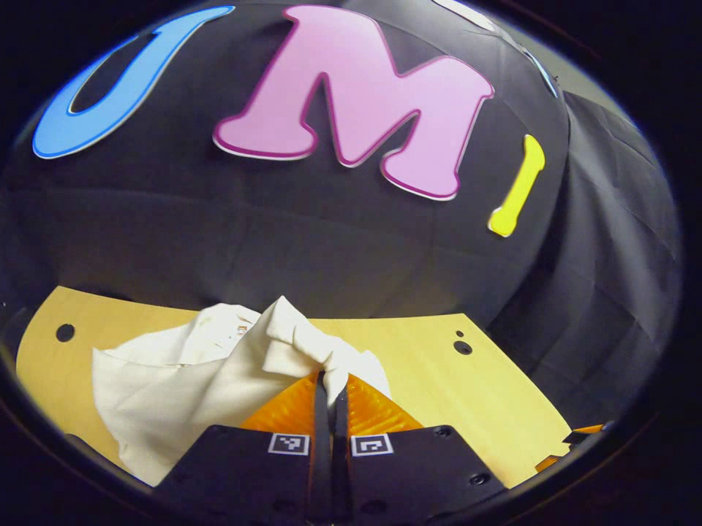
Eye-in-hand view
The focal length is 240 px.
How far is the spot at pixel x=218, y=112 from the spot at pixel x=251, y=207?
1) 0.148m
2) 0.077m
1) 0.148m

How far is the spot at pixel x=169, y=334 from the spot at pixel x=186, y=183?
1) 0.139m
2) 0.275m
2) 0.275m

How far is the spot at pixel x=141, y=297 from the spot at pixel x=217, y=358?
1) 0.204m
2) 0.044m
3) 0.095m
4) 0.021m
1) 0.204m

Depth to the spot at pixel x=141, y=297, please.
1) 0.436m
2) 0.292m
2) 0.292m

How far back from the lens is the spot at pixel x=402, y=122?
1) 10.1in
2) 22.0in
1) 10.1in

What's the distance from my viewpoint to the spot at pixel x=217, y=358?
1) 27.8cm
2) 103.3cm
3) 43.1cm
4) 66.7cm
1) 27.8cm

